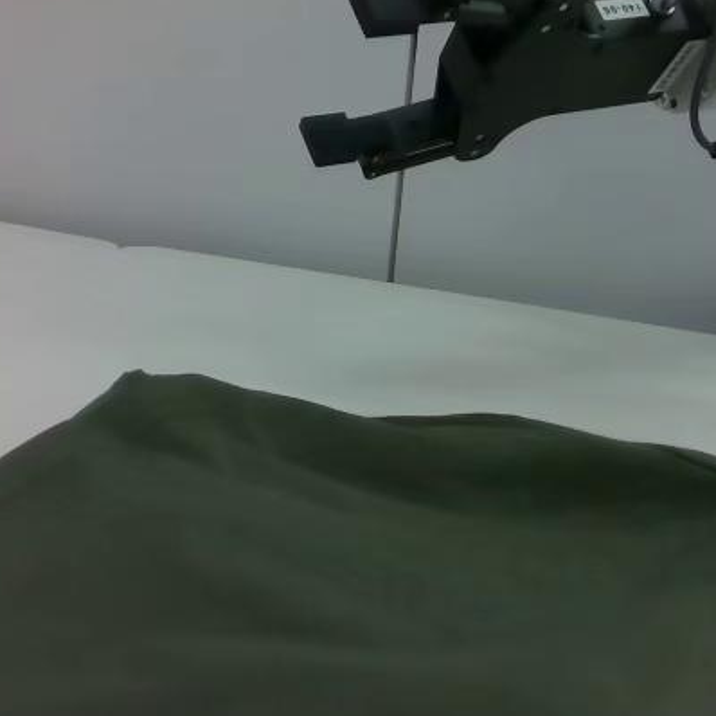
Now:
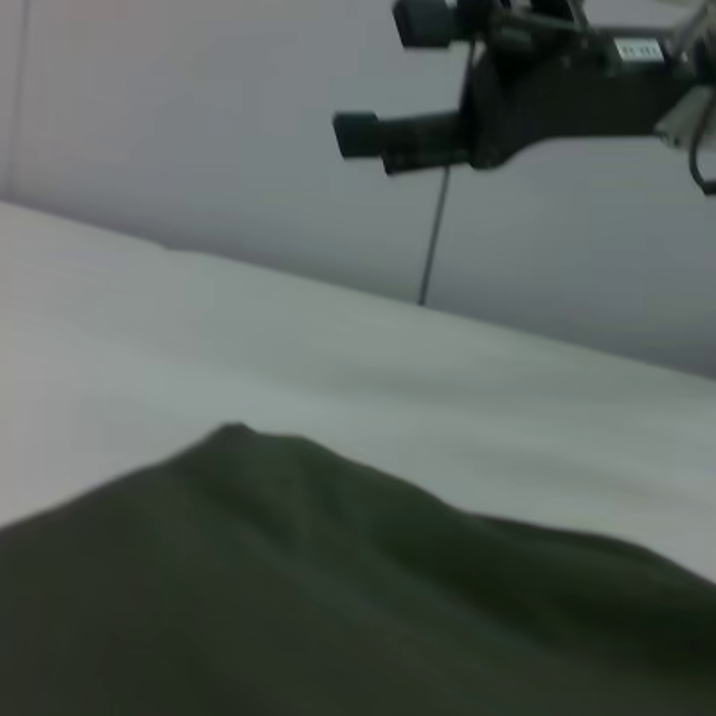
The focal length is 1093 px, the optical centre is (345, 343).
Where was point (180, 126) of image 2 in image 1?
[137, 134]
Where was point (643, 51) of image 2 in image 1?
[626, 9]
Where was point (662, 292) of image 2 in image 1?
[657, 259]
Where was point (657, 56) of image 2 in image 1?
[642, 13]
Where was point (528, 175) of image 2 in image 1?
[505, 150]
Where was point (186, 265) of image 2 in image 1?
[157, 280]
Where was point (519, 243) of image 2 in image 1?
[502, 222]
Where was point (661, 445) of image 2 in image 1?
[677, 426]
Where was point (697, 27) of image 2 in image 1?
out of view
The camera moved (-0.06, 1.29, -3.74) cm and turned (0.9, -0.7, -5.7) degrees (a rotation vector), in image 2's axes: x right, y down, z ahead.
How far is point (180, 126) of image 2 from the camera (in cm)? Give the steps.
In image 1: (137, 134)
Lens distortion: small
Corrected for the turn = (137, 134) rotated by (-0.9, 0.7, 5.7) degrees = (172, 133)
Parallax in x = 172 − 180 = -8 px, too small to triangulate
Depth by eye ≈ 91.6 cm
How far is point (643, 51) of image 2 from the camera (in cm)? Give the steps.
In image 1: (626, 9)
Lens distortion: small
Corrected for the turn = (626, 9) rotated by (-0.9, 0.7, 5.7) degrees = (670, 57)
Parallax in x = 670 − 643 = 27 px
Pixels from centre = 670 − 345 = 325 px
Depth = (focal length × move right − pixels from centre × move ahead) ÷ parallax = (1093 × (-0.06) − 325 × (-3.74)) ÷ 27 = (-65.58 − (-1215.5)) ÷ 27 = 1149.92 ÷ 27 = 42.6 cm
